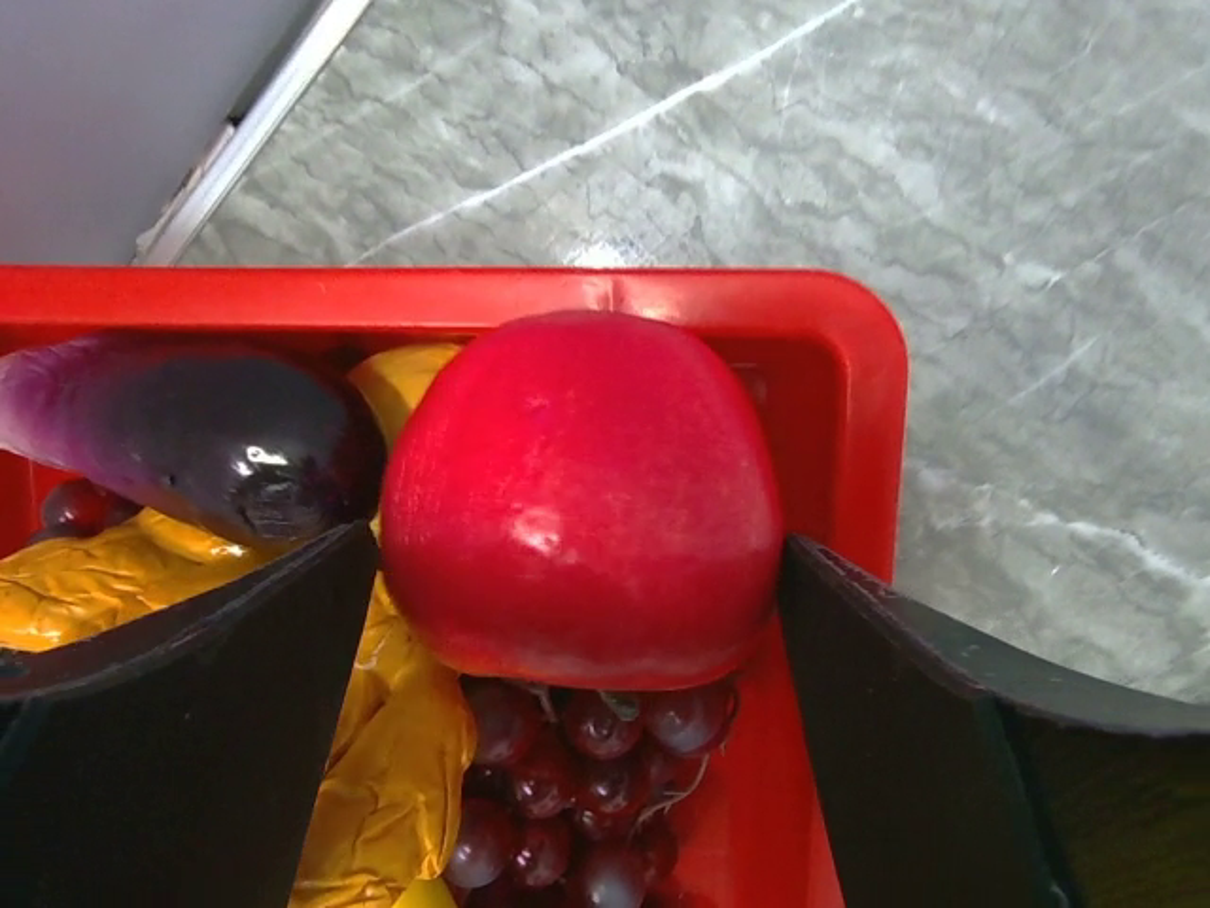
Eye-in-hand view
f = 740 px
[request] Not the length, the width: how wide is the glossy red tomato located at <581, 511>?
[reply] about 2.7 inches
